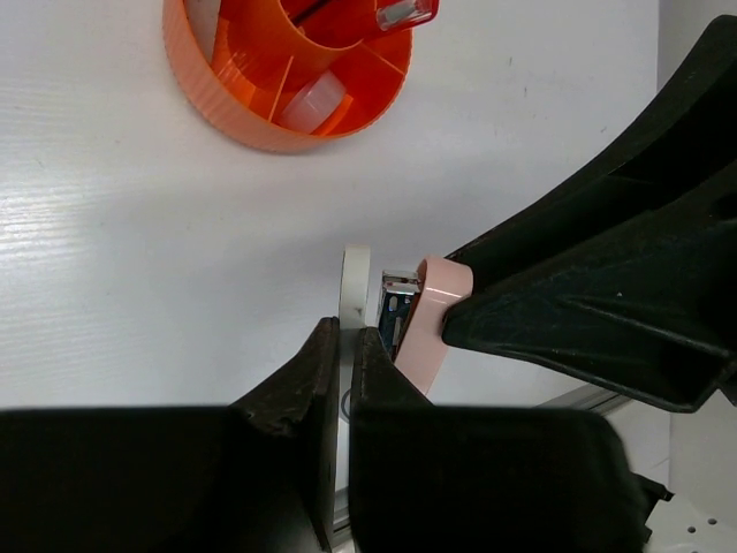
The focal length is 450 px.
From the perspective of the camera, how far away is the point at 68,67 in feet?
0.93

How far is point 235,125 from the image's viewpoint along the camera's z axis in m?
0.28

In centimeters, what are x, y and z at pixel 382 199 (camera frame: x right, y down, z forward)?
(1.3, -7.3, 41.2)

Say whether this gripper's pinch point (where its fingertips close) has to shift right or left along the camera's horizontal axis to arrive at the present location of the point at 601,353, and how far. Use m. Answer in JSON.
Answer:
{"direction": "right", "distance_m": 0.080}

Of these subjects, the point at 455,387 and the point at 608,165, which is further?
the point at 455,387

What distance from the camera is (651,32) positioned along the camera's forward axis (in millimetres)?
598

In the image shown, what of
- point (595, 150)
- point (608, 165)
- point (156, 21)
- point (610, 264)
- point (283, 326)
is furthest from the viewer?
point (595, 150)

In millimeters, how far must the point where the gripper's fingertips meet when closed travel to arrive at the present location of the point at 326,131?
195

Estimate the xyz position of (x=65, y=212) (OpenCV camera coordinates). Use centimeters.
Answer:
(-19.7, -4.4, 29.1)

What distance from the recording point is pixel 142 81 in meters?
0.30

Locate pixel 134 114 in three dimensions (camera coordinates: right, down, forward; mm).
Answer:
(-159, -113, 304)

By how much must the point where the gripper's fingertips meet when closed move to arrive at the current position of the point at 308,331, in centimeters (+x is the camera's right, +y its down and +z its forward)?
(-4.6, 2.7, 23.9)

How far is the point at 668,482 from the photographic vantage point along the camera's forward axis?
0.73 meters

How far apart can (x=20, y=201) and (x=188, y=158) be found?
10.6 centimetres

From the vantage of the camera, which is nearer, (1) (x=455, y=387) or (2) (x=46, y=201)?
(2) (x=46, y=201)

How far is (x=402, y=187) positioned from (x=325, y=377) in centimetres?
34.7

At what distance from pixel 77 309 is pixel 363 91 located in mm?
244

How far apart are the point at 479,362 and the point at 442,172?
0.21 m

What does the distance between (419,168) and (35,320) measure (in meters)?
0.33

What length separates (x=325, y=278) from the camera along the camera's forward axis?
0.39 m

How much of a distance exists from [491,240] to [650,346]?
0.06 m

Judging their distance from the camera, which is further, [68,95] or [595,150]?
[595,150]

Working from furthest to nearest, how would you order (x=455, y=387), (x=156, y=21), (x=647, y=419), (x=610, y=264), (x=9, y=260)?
(x=647, y=419) → (x=455, y=387) → (x=156, y=21) → (x=9, y=260) → (x=610, y=264)

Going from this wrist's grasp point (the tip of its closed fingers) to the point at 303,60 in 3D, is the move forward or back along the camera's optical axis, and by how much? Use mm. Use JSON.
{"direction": "forward", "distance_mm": 112}

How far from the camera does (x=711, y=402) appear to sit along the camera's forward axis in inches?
26.17

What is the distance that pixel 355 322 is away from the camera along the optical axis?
14.0 cm

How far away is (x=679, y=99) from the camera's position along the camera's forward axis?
0.14 m
